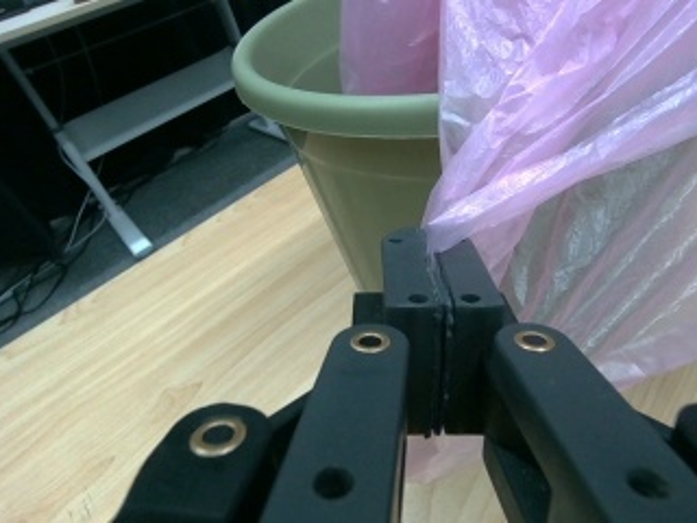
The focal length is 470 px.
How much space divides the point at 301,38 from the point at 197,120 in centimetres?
207.6

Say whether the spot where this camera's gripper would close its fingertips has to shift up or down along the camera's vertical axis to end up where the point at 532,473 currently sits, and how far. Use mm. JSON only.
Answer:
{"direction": "down", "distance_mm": 24}

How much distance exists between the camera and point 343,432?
0.184ft

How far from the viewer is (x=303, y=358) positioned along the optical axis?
327 mm

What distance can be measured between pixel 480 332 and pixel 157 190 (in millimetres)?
2094

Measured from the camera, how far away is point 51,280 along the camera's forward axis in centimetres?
169.2

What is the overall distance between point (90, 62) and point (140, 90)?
0.595ft

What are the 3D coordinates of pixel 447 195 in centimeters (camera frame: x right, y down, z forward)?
(2.5, -1.7, 11.7)

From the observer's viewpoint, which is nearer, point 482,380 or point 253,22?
point 482,380

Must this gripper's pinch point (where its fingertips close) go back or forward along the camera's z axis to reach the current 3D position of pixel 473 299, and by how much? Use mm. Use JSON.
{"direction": "back", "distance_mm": 27}

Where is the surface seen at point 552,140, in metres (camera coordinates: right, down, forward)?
(0.050, -0.030, 0.112)

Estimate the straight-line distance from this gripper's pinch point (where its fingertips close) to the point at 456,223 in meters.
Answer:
0.017

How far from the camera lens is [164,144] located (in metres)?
2.114

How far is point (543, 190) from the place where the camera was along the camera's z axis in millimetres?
110

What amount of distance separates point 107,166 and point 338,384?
2.180 meters

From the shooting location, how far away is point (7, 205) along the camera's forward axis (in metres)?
1.412

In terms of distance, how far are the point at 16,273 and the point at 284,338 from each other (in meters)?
1.810

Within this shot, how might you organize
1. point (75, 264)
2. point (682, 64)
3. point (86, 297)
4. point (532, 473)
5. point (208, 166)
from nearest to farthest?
1. point (532, 473)
2. point (682, 64)
3. point (86, 297)
4. point (75, 264)
5. point (208, 166)

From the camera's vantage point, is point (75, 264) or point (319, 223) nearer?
point (319, 223)

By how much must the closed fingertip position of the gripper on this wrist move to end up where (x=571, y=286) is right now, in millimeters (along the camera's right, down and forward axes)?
(45, 1, 19)

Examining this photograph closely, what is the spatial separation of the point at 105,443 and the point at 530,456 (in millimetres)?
322

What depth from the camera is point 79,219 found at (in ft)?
6.189

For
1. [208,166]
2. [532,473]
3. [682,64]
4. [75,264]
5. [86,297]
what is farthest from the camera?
[208,166]

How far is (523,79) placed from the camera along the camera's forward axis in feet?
0.381

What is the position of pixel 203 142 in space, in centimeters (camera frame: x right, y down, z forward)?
(-65.5, -54.1, 219.9)

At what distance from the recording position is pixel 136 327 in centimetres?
39.4

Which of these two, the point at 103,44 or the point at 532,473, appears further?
the point at 103,44
